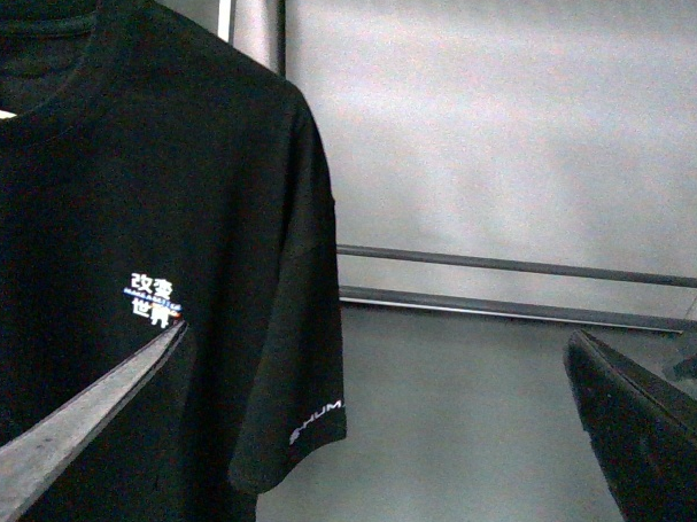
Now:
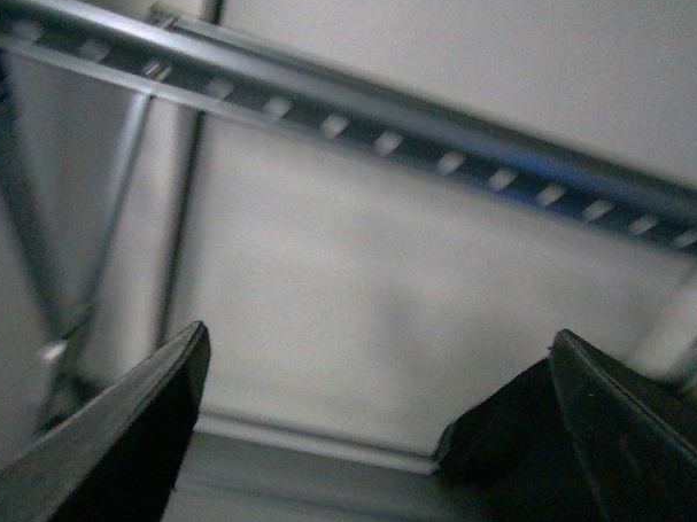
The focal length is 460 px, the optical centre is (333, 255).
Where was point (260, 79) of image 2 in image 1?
out of view
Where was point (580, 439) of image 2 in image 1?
on the gripper
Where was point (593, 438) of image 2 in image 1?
on the gripper
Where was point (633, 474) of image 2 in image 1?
on the gripper
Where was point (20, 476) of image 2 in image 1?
on the gripper
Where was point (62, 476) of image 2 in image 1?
on the gripper
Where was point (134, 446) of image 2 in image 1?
on the gripper
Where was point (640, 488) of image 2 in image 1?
on the gripper
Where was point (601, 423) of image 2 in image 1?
on the gripper
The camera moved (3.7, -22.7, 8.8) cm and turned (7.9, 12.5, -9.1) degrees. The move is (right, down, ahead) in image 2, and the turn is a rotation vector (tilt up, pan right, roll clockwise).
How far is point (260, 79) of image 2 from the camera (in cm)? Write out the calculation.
Match in image 1: out of view, so can't triangulate
Depth by eye ≈ 36.2 cm
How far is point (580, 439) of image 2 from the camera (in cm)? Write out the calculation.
Match in image 1: it moves with the camera, so can't triangulate
Depth by eye ≈ 9.1 cm
